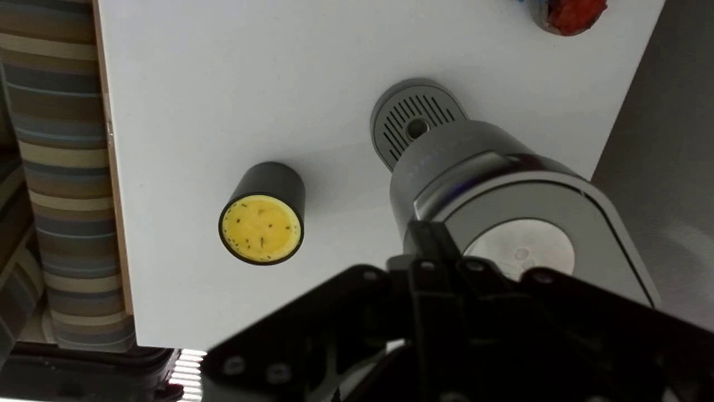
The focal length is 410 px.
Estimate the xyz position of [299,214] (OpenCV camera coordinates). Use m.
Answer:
(-0.063, 0.013, 0.448)

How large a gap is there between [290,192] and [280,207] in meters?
0.035

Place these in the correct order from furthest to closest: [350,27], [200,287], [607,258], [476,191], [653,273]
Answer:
1. [653,273]
2. [200,287]
3. [350,27]
4. [607,258]
5. [476,191]

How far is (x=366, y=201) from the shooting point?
55.8cm

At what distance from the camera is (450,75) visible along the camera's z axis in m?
0.491

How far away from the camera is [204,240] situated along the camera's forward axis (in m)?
0.568

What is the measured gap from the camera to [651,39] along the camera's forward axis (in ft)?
2.407

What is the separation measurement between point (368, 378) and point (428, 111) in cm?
43.5

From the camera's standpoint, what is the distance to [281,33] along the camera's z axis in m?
0.456

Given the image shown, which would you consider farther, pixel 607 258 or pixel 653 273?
pixel 653 273

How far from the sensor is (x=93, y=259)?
2.053ft

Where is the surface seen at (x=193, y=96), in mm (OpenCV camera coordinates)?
(-192, -125, 481)

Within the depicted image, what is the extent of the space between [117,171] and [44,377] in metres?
0.726

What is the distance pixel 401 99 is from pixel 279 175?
6.72 inches

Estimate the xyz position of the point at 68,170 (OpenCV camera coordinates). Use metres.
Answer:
(-0.396, -0.045, 0.563)

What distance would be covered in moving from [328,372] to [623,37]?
55.1cm

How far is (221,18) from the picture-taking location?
1.462ft

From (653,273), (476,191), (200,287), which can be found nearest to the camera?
(476,191)

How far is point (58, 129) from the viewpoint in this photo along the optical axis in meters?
0.539

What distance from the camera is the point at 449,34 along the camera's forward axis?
1.540ft

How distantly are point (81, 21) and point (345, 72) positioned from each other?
0.326 metres

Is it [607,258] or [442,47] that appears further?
[442,47]
